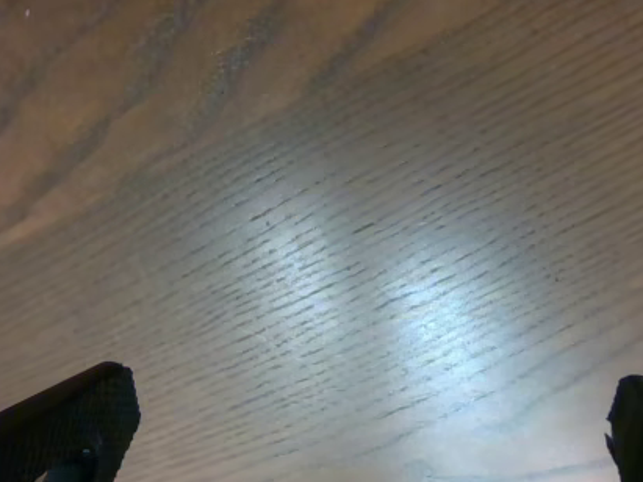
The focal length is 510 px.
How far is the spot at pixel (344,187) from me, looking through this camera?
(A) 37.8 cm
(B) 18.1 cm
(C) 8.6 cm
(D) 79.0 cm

(B)

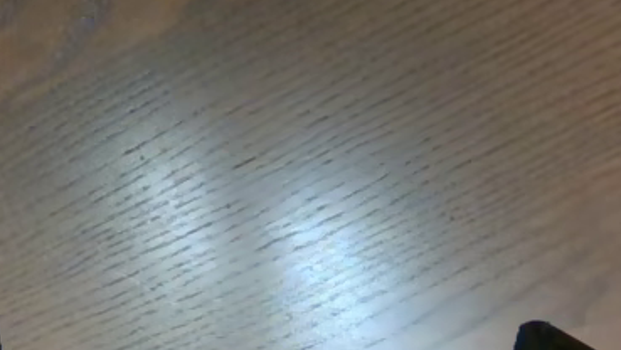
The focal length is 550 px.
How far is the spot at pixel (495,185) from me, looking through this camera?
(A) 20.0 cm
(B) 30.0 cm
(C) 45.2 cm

(A)

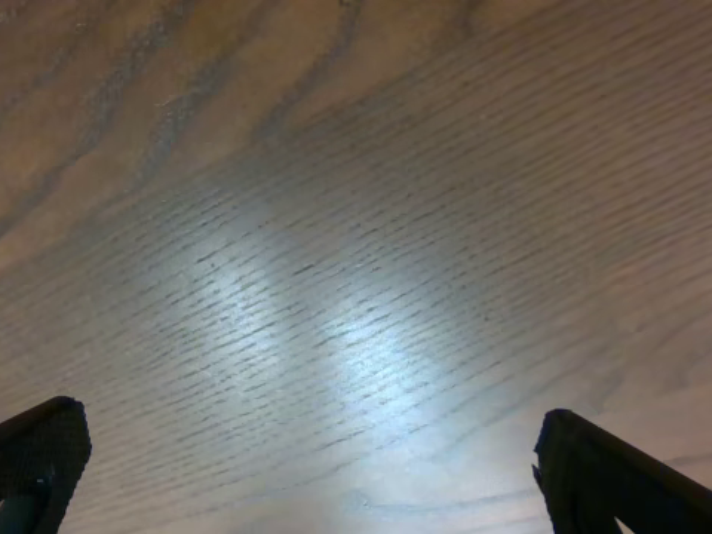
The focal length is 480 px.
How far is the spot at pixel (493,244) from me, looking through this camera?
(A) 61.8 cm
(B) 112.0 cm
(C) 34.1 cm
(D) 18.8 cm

(D)

